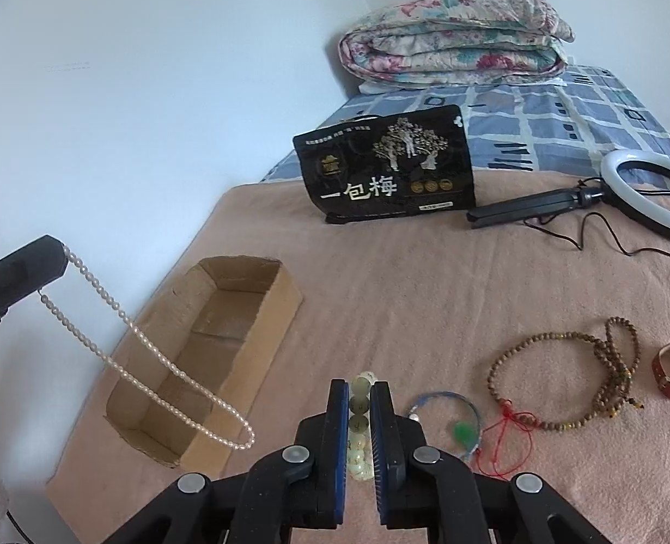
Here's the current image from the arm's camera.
Question: Compare the depth of pixel (517, 81) and pixel (443, 463); which is closer to the camera?
Answer: pixel (443, 463)

Question: pixel (161, 88) or pixel (155, 371) nearer to camera
Answer: pixel (155, 371)

Question: Pixel (586, 158) further away than pixel (438, 402)?
Answer: yep

Question: What's the distance to pixel (515, 446) from the camera position?
Answer: approximately 0.217 metres

Question: If you measured straight from pixel (515, 446) to pixel (161, 88) with a ruler, what would you get?
Answer: approximately 0.782 metres

